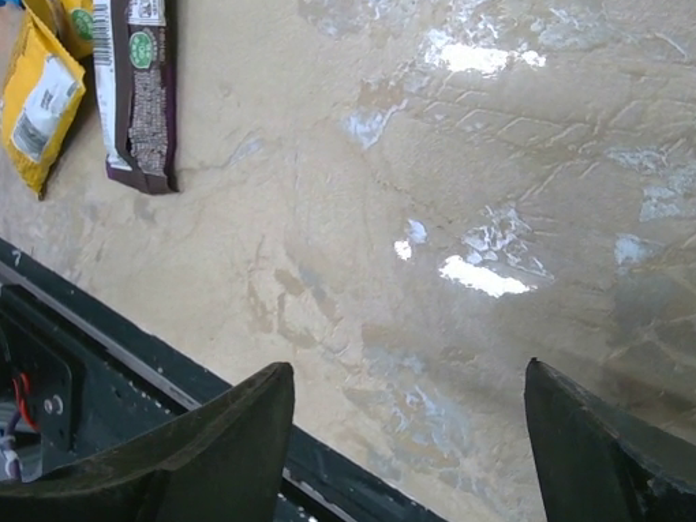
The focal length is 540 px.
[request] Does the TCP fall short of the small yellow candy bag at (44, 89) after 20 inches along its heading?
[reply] no
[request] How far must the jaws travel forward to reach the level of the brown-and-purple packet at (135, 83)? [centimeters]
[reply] 17.5 centimeters
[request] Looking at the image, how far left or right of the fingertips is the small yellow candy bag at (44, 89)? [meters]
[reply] 0.201 meters left
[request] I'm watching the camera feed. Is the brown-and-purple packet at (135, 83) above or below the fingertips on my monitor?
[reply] above
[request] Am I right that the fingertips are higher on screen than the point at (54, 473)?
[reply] yes
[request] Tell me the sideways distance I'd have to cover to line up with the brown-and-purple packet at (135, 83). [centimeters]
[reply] 13.7 centimeters left
